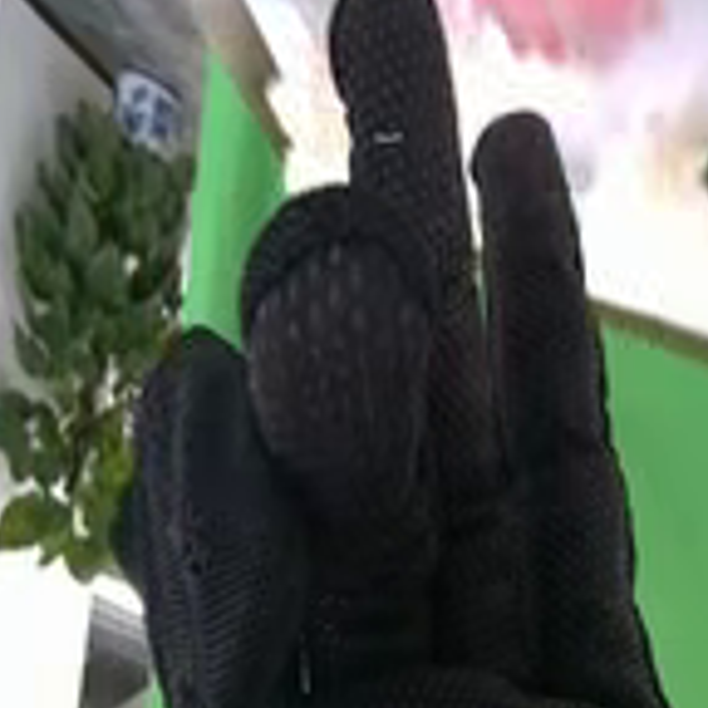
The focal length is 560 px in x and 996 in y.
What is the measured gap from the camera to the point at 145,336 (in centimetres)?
280.5

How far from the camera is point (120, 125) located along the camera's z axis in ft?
9.422

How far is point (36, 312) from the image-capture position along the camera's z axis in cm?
271.9

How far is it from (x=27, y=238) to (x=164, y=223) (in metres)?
0.563

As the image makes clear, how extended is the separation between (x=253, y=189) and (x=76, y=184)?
67.50 inches

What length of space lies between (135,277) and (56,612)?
1139mm

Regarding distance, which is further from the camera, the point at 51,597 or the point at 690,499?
the point at 51,597

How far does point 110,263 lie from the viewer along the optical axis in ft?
8.980

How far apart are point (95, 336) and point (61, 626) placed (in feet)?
3.360

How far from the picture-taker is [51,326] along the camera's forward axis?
2.713 m

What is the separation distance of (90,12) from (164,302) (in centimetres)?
75.2

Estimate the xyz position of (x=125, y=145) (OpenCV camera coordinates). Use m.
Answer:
(-1.065, -0.550, 2.852)

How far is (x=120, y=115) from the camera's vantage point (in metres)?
2.878

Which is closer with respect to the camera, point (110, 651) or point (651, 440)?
point (651, 440)

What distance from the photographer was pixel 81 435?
108.68 inches

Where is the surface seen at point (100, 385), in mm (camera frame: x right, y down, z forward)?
(-1170, 92, 2790)

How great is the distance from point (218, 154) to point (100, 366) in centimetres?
166.4

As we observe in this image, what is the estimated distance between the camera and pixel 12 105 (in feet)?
8.762

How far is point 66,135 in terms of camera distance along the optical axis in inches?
111.97

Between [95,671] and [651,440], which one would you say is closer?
[651,440]

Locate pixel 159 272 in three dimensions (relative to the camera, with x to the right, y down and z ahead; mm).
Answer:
(-924, -214, 2870)
